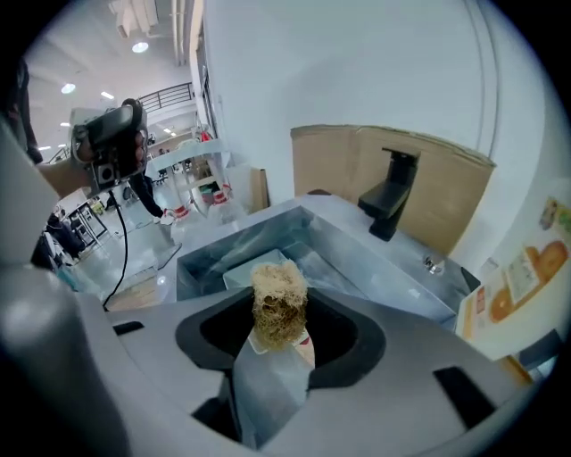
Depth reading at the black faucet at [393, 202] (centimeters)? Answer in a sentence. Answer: The scene depth at the black faucet at [393, 202] is 13.2 centimetres.
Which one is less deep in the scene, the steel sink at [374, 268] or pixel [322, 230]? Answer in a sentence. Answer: Comparing the steel sink at [374, 268] and pixel [322, 230], the smaller distance from the camera belongs to the steel sink at [374, 268].
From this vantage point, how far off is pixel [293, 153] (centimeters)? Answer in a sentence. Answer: The camera is separated from pixel [293, 153] by 53.6 centimetres.
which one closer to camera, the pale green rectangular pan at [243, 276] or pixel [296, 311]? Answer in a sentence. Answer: The nearer to the camera, of the pale green rectangular pan at [243, 276] and pixel [296, 311], is pixel [296, 311].
